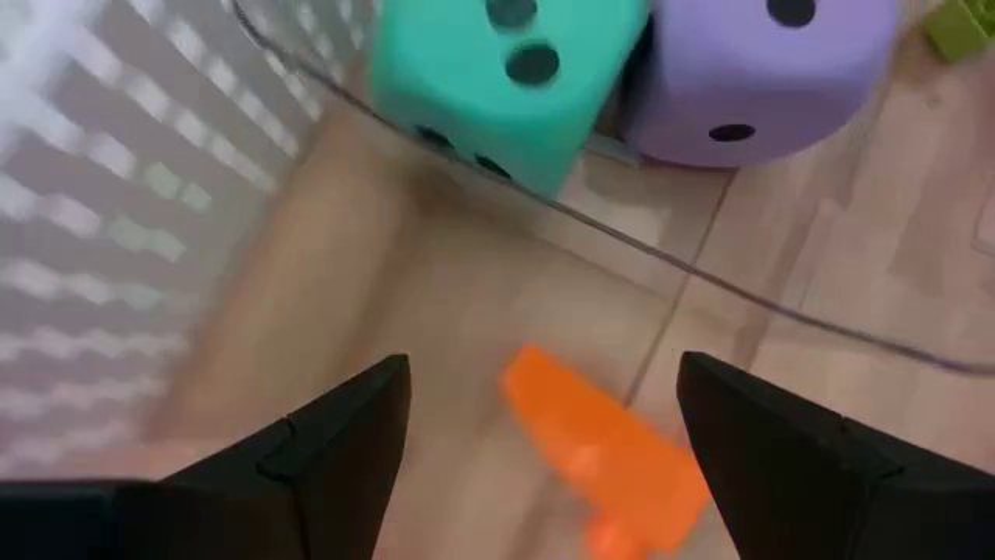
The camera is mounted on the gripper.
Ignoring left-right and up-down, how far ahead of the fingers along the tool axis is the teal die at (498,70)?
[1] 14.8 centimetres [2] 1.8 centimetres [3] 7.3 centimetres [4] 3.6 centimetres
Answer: 3
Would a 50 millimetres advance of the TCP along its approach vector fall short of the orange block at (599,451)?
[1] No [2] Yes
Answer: 2
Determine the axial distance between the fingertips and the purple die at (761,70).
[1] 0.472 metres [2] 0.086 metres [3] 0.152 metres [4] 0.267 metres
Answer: 2
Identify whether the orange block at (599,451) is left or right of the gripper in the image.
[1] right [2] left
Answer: 1
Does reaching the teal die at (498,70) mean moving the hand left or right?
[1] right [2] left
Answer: 2
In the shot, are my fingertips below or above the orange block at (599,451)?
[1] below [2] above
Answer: 2
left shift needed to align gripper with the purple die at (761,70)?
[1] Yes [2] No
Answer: 2
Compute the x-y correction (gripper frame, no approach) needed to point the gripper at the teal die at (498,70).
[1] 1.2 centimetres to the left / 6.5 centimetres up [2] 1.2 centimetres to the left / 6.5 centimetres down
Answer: 1
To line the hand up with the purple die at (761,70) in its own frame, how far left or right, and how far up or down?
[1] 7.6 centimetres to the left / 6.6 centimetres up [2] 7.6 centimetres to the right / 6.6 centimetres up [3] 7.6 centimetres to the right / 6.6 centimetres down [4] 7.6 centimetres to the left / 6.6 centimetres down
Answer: 2
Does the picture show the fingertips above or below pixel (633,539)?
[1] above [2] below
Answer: 1
